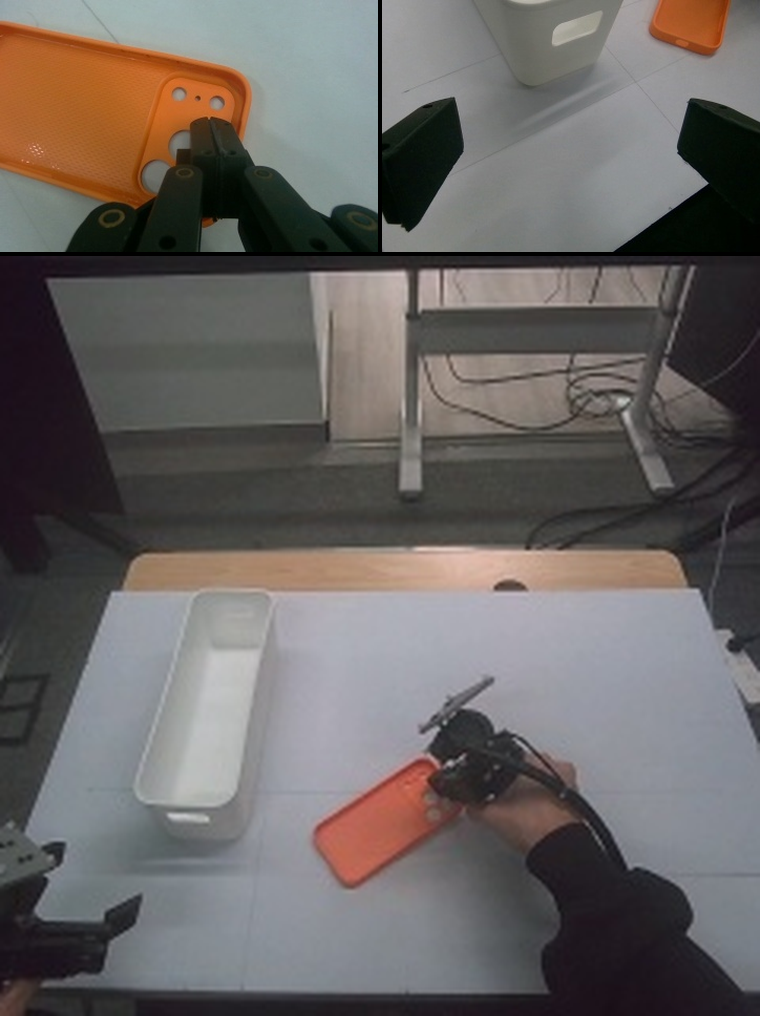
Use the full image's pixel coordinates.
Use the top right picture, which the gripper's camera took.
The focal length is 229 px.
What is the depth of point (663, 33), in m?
0.243
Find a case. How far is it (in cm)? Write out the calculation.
Pixel: (693, 24)
Opposite edges: (654, 15), (724, 29)
Apparent size = √((724 − 654)² + (29 − 15)²) = 71 px
Real size ≈ 7.6 cm
Distance from the camera = focal length × real size / apparent size = 229 × 7.6 / 71 = 24.5 cm
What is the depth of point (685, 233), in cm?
16.6
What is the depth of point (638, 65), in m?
0.232
